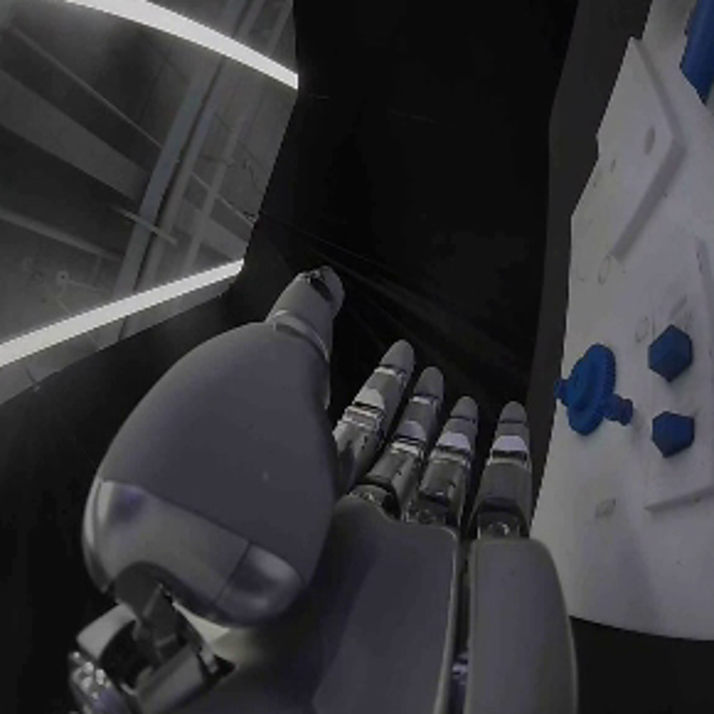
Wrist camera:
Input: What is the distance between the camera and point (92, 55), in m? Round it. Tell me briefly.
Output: Measured from the camera, point (92, 55) is 1.5 m away.
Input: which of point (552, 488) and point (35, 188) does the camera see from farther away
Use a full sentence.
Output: When point (552, 488) and point (35, 188) are compared by camera distance, the farther is point (35, 188).
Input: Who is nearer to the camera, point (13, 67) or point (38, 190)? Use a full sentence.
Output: Comparing point (13, 67) with point (38, 190), the nearer to the camera is point (13, 67).
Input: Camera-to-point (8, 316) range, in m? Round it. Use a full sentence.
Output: The distance from the camera to point (8, 316) comes out to 1.6 m.
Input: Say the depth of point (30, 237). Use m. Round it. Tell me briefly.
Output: The camera sees point (30, 237) at a depth of 1.6 m.
